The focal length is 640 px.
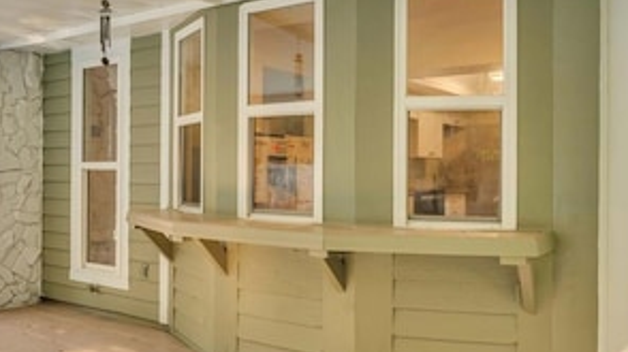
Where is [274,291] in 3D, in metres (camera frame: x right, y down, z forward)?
(-0.25, 0.71, 3.87)

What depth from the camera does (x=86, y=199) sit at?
5.76 metres

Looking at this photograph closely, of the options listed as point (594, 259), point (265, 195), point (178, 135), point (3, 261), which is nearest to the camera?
point (594, 259)

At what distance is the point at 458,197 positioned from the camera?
3446 mm

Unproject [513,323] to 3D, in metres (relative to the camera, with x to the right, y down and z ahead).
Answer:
(1.02, 0.76, 3.30)

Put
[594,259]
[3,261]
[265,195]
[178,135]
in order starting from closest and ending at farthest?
[594,259], [265,195], [178,135], [3,261]

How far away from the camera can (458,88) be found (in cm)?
344

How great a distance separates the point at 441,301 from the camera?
3398mm

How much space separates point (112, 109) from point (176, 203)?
51.3 inches

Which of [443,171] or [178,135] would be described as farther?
[178,135]

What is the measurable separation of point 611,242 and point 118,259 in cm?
393

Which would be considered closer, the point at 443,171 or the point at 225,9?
the point at 443,171

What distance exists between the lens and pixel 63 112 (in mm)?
5918

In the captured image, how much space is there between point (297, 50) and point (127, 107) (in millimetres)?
2122

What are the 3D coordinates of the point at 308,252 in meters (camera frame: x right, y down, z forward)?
(-0.04, 0.42, 3.49)

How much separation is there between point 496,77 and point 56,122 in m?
4.29

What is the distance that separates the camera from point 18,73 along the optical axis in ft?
19.3

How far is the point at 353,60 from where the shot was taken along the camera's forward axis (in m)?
3.58

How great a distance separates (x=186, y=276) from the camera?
4612 mm

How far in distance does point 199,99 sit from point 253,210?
97 cm

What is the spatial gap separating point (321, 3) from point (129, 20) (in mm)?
1705

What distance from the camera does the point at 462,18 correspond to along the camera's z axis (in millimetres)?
3465

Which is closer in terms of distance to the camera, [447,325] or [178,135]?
[447,325]
